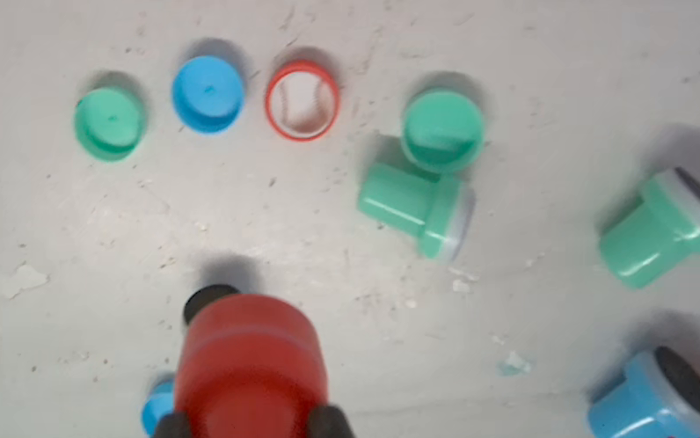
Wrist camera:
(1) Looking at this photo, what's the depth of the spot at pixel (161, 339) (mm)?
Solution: That's 248 millimeters.
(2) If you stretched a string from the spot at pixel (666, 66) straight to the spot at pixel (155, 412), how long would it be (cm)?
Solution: That's roughly 22.5 centimeters.
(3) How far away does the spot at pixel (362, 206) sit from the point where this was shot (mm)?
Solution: 208 millimeters.
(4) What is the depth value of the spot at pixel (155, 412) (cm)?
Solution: The spot at pixel (155, 412) sits about 25.6 centimeters away.
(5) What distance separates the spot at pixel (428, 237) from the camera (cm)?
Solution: 20.0 centimeters, roughly.
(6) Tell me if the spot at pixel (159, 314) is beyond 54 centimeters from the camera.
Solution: No
